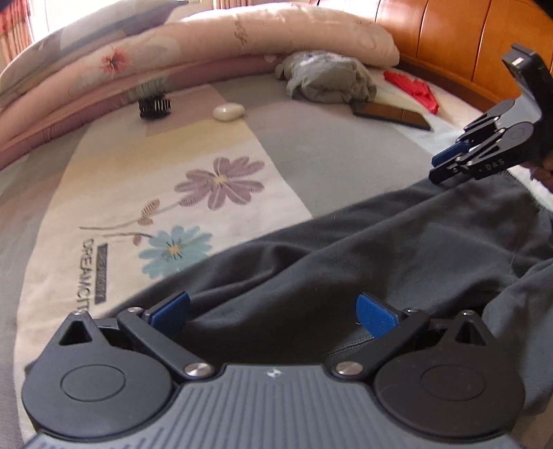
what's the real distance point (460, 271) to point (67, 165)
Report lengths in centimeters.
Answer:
about 61.0 cm
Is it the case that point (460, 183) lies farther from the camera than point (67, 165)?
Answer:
no
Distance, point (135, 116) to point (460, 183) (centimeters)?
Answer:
about 62.9 cm
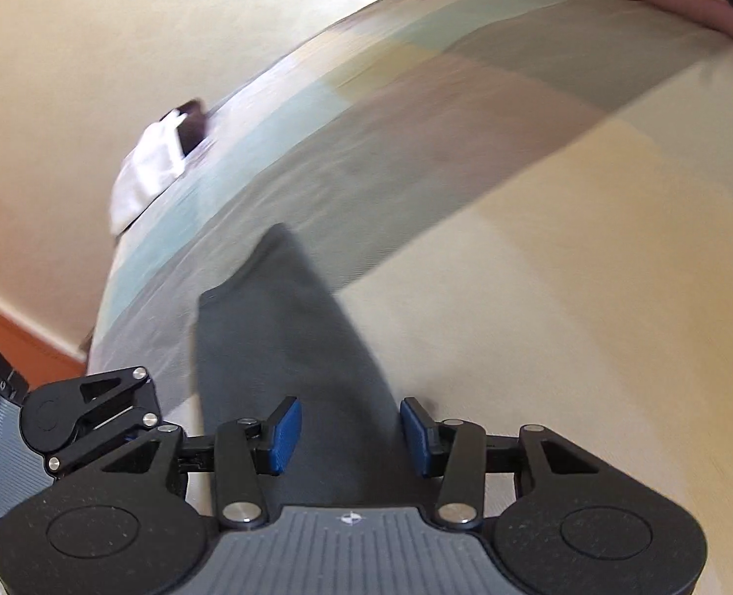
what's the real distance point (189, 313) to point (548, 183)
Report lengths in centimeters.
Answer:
about 29.7 cm
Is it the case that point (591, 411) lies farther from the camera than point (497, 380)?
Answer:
no
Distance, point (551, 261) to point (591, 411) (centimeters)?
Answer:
about 7.3 cm
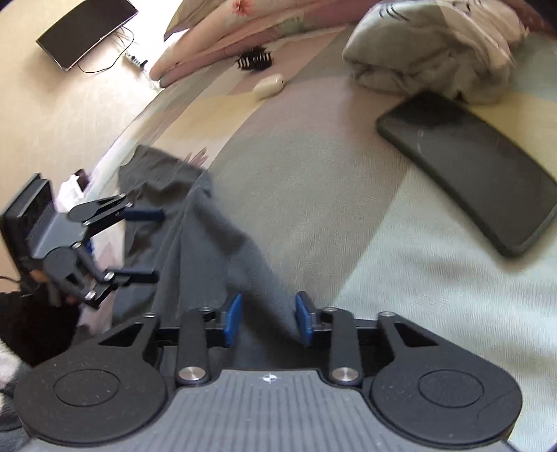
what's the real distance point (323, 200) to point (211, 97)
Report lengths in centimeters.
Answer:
about 39.9 cm
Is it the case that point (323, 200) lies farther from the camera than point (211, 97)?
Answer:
no
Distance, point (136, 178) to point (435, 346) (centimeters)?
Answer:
about 43.9 cm
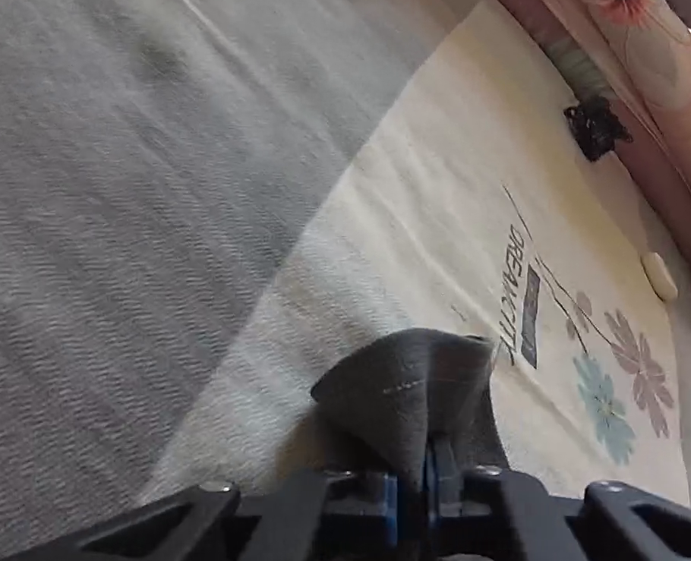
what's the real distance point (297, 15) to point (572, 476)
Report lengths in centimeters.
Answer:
about 25.2 cm
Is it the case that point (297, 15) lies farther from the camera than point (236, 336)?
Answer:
yes
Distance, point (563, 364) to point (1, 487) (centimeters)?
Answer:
about 26.6 cm
